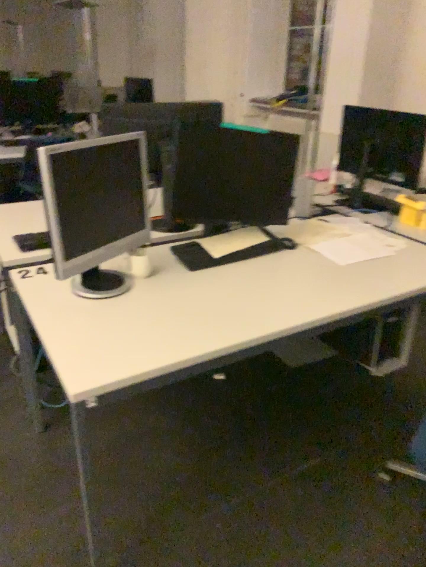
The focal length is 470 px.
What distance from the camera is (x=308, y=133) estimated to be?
229 cm

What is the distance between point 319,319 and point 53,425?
4.10 ft

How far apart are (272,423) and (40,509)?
3.19 feet

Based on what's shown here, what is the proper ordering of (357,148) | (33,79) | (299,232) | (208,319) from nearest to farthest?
(208,319)
(299,232)
(357,148)
(33,79)

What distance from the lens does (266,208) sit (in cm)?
190

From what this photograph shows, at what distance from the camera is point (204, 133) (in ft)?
5.53

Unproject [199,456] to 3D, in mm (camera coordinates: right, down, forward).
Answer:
(-49, 709, 1876)

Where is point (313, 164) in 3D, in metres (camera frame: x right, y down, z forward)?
(0.51, -0.58, 2.41)

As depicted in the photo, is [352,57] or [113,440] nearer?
[113,440]

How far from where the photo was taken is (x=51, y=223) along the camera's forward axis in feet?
4.38

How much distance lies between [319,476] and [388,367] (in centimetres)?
77

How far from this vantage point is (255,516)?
1.64 metres

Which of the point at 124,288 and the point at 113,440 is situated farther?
the point at 113,440

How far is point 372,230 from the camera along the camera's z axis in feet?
7.23

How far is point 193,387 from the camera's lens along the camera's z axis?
7.45 ft

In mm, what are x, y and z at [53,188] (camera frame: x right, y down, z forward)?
(-433, -243, 1293)

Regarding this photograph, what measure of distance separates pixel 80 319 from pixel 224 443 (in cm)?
91

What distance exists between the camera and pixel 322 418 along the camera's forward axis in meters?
2.10

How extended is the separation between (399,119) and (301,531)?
6.35 ft

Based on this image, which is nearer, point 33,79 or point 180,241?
point 180,241

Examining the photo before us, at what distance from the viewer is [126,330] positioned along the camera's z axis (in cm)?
133

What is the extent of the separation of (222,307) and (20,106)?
11.6ft

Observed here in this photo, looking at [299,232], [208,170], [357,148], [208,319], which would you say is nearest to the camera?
[208,319]
